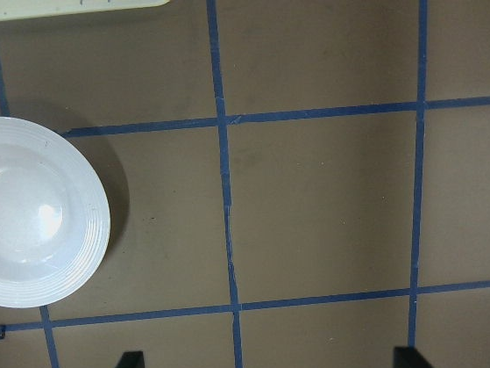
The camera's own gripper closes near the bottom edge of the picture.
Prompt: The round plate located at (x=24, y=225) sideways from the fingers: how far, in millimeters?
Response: 265 left

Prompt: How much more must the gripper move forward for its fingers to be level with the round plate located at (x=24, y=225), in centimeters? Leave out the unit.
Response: 32.8

